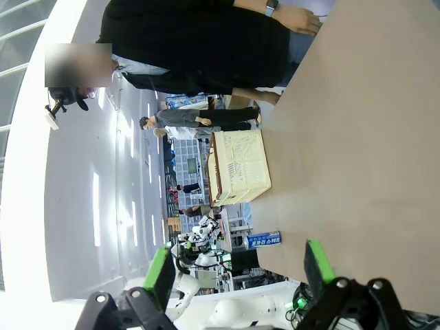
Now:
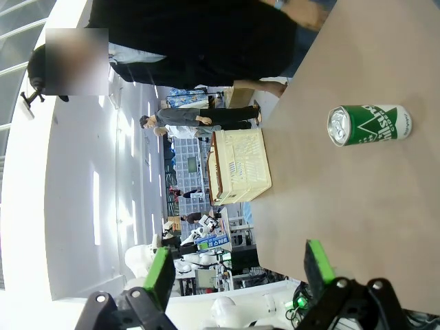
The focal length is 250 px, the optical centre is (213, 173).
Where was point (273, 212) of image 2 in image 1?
[272, 212]
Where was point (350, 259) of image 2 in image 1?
[349, 259]
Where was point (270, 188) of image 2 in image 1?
[270, 188]
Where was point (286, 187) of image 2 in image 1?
[285, 188]
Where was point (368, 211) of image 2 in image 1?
[367, 212]
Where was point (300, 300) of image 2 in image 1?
[299, 300]
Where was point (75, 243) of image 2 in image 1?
[75, 244]
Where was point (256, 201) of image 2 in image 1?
[255, 201]
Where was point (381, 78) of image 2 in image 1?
[379, 79]
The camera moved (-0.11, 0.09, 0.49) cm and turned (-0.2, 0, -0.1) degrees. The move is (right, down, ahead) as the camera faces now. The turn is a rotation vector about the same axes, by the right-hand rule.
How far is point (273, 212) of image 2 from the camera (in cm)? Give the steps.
Same point in image 1: (272, 212)
Lens distortion: small
With the camera's turn undone = (272, 212) rotated by (0.2, 0, 0.1) degrees = (272, 211)
Parallax in x = 272 - 273 = -1 px, too small to triangulate
Depth by eye: about 106.5 cm
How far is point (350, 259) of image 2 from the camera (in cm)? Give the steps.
Same point in image 1: (349, 259)
Lens distortion: too large to triangulate
Depth by eye: about 49.1 cm
